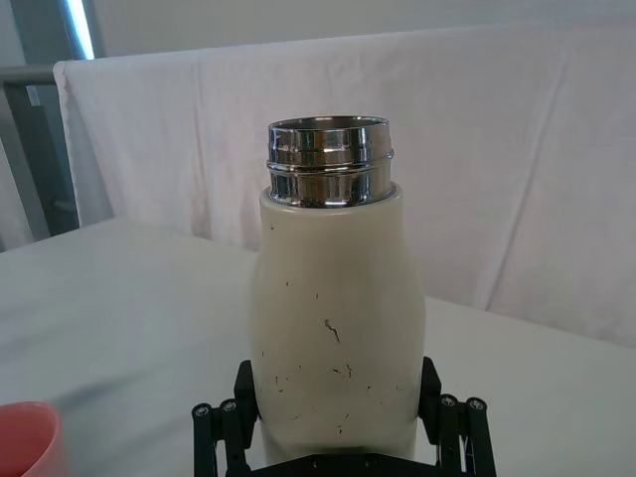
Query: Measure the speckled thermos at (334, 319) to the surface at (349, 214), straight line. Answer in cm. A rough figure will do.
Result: The distance separating the speckled thermos at (334, 319) and the surface at (349, 214) is roughly 3 cm.
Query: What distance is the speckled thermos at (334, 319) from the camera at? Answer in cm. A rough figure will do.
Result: From the lens, the speckled thermos at (334, 319) is about 13 cm away.
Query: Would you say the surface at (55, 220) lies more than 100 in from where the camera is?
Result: no
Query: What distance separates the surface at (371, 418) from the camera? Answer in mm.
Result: The distance from the camera to the surface at (371, 418) is 140 mm.
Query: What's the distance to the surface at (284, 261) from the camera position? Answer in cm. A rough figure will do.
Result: Seen from the camera, the surface at (284, 261) lies at a depth of 13 cm.
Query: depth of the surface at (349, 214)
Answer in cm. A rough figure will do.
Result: The camera is separated from the surface at (349, 214) by 12 cm.
